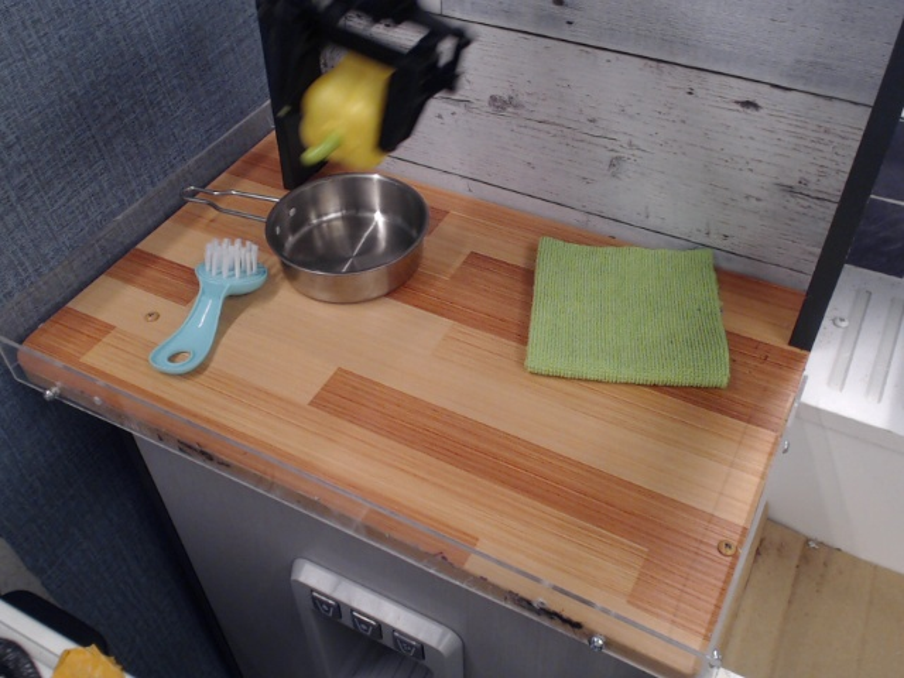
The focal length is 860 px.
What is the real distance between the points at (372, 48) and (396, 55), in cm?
1.2
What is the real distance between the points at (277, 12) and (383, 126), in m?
0.073
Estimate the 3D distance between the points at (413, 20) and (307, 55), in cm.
6.5
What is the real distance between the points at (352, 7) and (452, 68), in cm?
5.2
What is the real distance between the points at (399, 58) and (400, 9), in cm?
2.2
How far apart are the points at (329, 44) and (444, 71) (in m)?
0.057
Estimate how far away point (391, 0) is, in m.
0.381
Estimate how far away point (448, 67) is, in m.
0.396
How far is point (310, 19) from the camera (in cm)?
40.4
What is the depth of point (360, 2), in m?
0.385
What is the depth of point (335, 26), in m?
0.406
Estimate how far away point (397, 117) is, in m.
0.405
